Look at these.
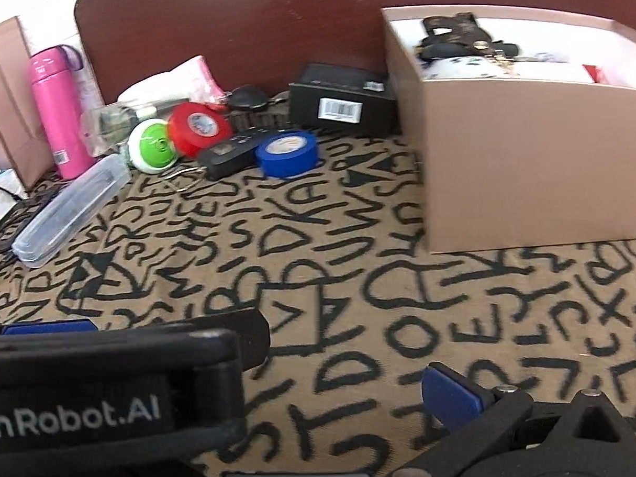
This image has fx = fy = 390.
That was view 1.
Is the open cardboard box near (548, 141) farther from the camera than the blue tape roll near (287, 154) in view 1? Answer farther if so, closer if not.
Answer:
Closer.
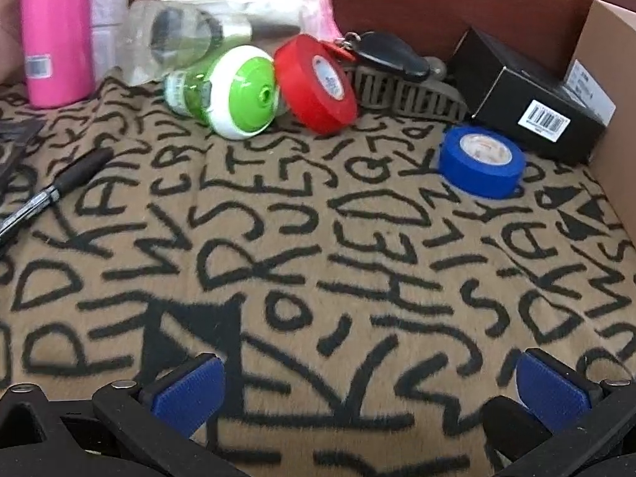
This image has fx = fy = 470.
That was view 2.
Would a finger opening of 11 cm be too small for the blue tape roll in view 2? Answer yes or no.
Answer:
No.
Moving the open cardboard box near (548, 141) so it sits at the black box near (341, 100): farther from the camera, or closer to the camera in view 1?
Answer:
Farther.
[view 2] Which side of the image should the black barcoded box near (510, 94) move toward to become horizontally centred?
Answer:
Left.
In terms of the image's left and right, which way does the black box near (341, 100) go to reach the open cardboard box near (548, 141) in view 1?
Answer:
Right.
